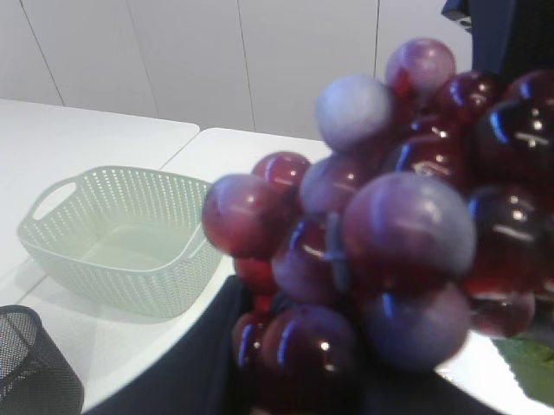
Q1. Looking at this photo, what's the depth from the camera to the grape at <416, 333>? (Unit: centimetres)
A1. Roughly 6.7 cm.

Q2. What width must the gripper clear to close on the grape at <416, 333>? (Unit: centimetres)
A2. Roughly 1.6 cm.

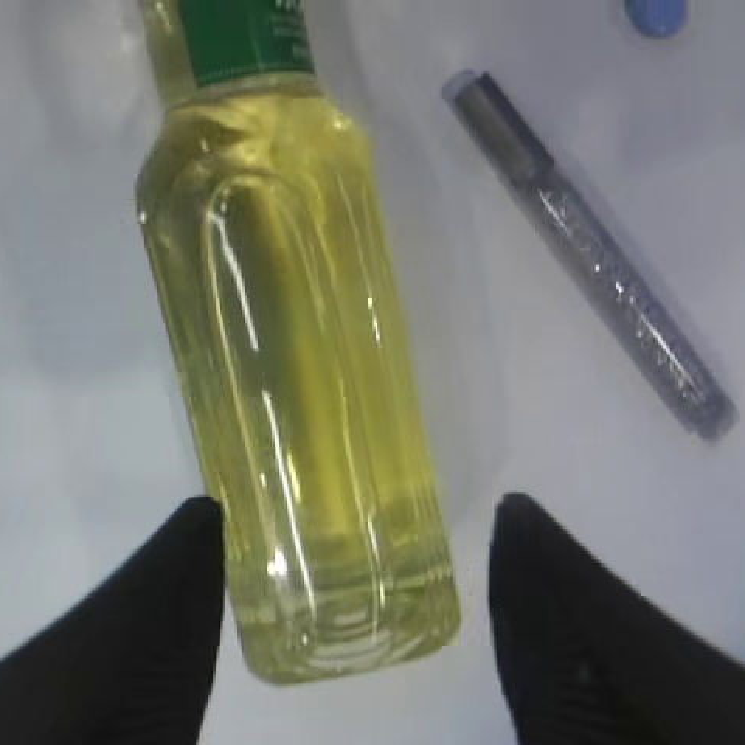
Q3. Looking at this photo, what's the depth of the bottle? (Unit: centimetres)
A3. Roughly 17.7 cm.

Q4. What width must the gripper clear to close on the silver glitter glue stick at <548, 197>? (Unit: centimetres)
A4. Roughly 1.6 cm.

